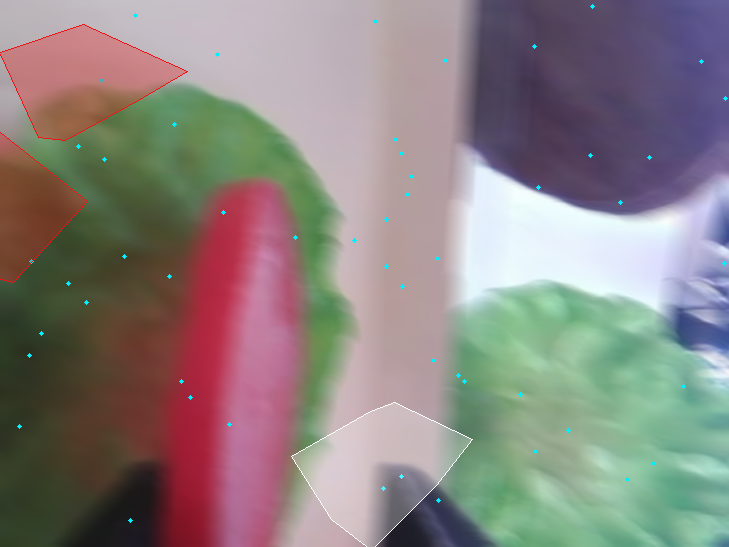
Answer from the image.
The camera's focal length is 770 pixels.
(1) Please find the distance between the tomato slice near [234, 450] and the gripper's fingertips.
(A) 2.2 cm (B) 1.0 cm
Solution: (A)
